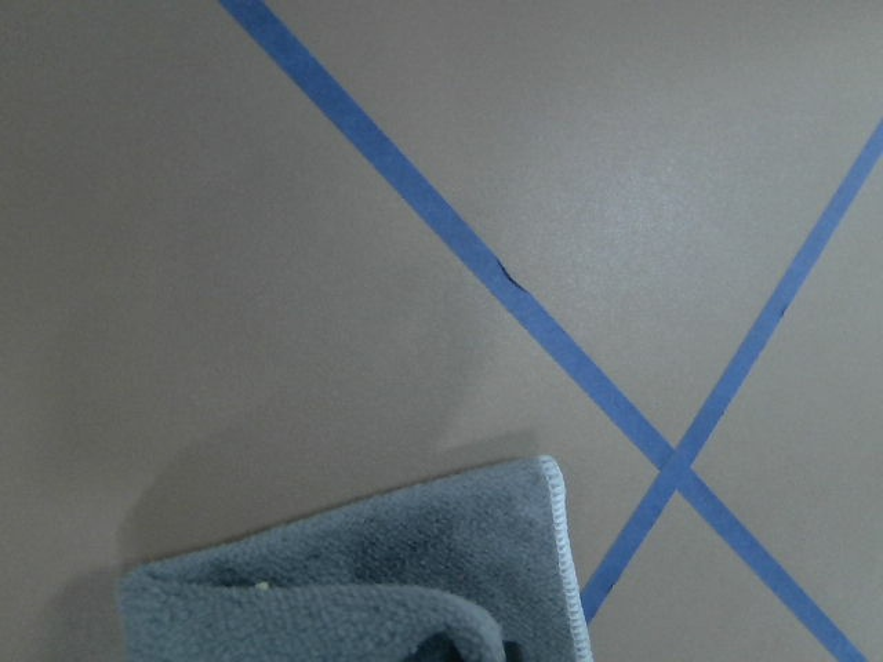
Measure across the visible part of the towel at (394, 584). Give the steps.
Actual span ≈ 13.0 cm
Opposite edges: (124, 624), (572, 558)
Span in the image = √((572 − 124)² + (624 − 558)²) = 453 px
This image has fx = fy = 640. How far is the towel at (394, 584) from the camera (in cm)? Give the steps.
Distance from the camera = focal length × actual span / span in the image = 640 × 13.0 / 453 = 18.4 cm
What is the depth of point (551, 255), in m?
0.220
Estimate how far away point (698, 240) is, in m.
0.245
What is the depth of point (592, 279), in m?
0.226
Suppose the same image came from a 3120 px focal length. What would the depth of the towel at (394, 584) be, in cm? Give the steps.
Distance from the camera = focal length × actual span / span in the image = 3120 × 13.0 / 453 = 89.5 cm
